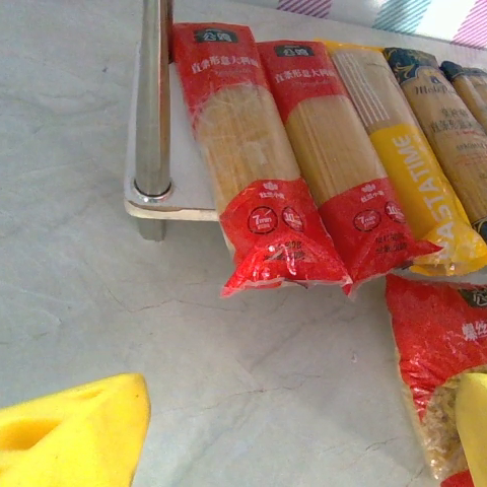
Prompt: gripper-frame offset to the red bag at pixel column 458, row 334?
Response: Right: 13.3cm / down: 14.2cm / forward: 19.9cm

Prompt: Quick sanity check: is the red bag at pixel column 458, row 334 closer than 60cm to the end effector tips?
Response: Yes

